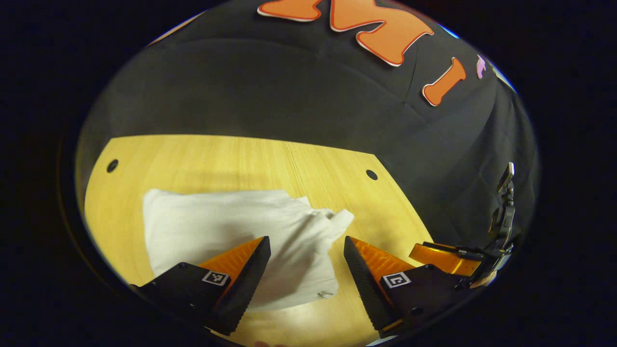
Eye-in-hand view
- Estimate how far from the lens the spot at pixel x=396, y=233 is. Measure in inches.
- Estimated at 14 inches.
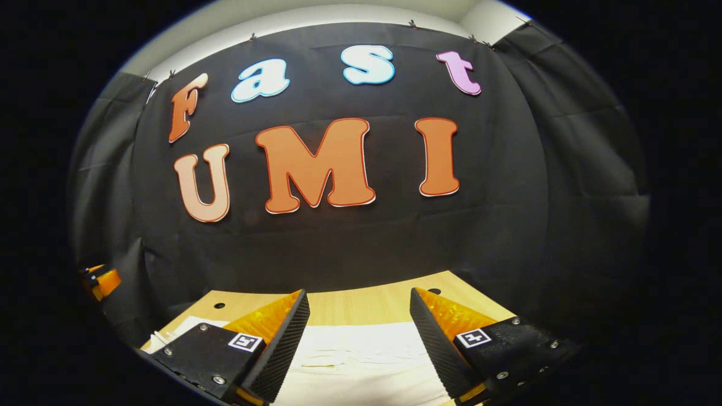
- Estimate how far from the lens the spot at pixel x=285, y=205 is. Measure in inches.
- Estimated at 23 inches.
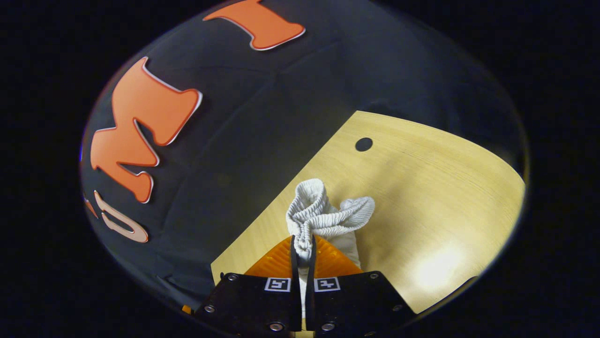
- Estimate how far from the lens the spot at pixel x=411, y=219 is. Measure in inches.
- Estimated at 9 inches.
